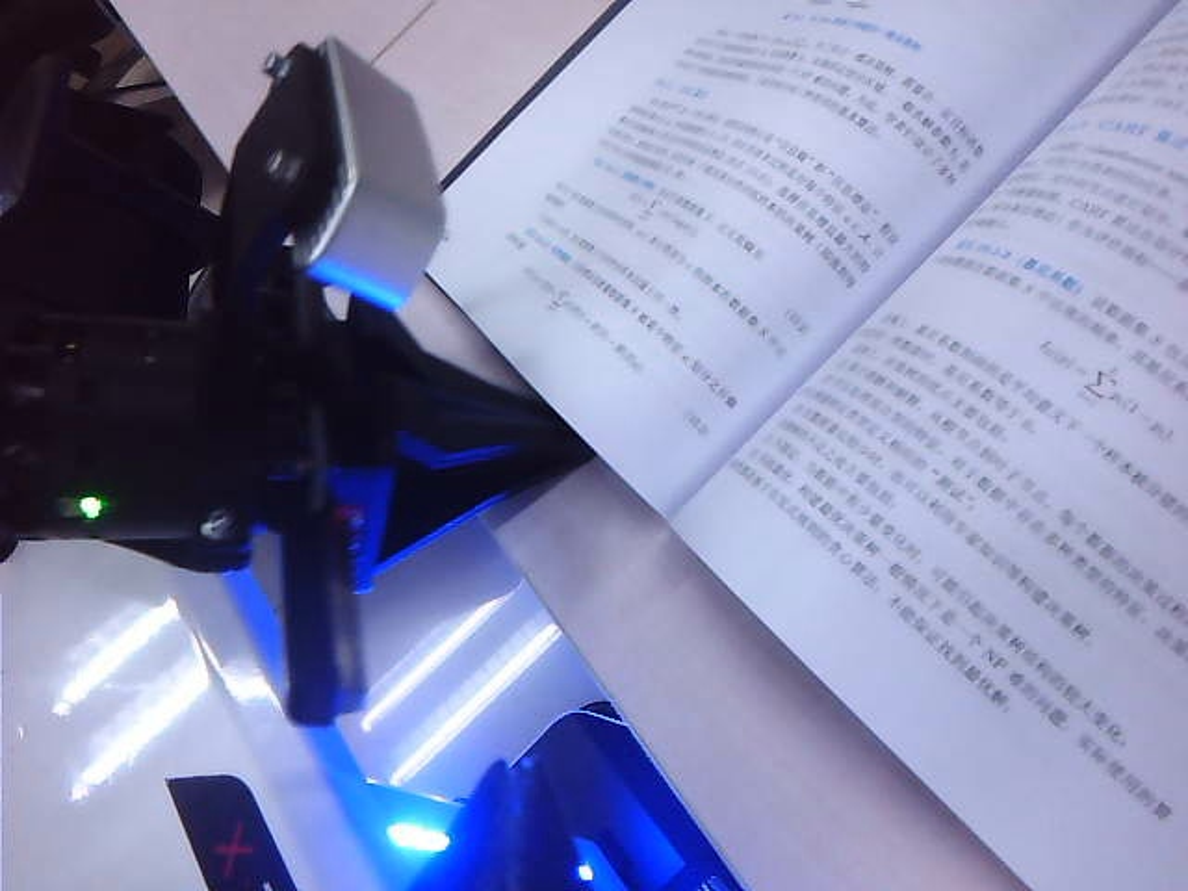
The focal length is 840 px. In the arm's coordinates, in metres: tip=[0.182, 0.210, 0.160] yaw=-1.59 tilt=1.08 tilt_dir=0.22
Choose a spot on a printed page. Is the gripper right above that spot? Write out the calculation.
Printed page: pixel (955, 520)
Going straight down, the gripper lands at: (802, 837)
Gap right in the image: about 0.048 m
Gap up in the image: about 0.069 m
Image right, in the arm's axes = (cos(yaw), sin(yaw)) = (cos(-1.59), sin(-1.59)) = (-0.019, -1.000)
Image up, in the arm's axes = (-sin(yaw), cos(yaw)) = (1.000, -0.019)
Move = gap right * image right + gap up * image up = 0.048 * (-0.019, -1.000) + 0.069 * (1.000, -0.019) = (0.068, -0.049) m
Target = tip + move = (0.182, 0.210) + (0.068, -0.049) = (0.250, 0.161) m
Distance to move = sqrt(0.068^2 + (-0.049)^2) = 0.084 m
Lined up (within 0.02 m)? 0.084 >= 0.02, so no
